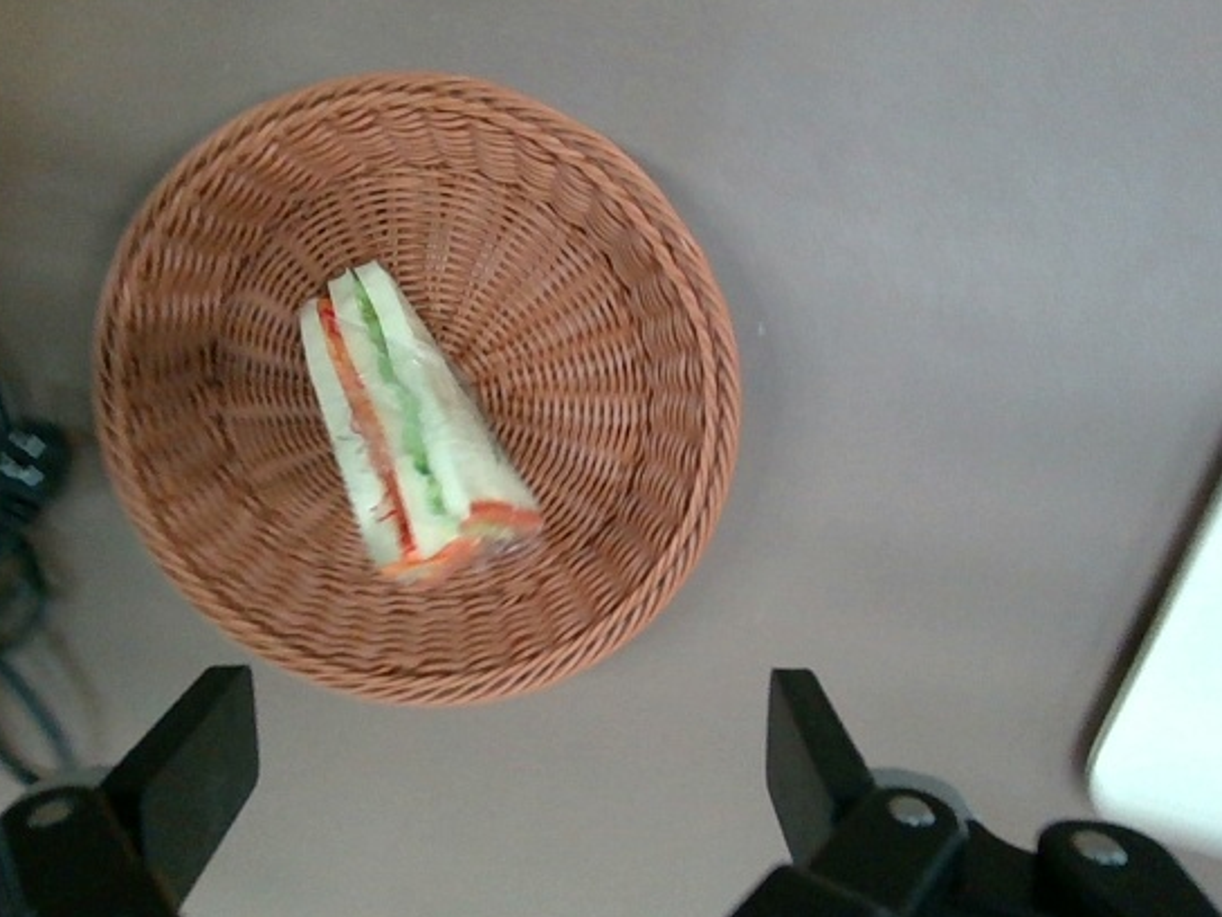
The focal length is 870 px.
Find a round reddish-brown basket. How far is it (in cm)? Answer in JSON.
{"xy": [603, 252], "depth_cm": 41.2}
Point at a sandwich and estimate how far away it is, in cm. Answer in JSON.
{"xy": [412, 430], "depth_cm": 35.0}
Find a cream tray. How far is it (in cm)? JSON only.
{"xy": [1218, 706], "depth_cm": 46.9}
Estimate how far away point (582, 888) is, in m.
0.52
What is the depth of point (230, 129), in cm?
36.6
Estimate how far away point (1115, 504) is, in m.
0.45
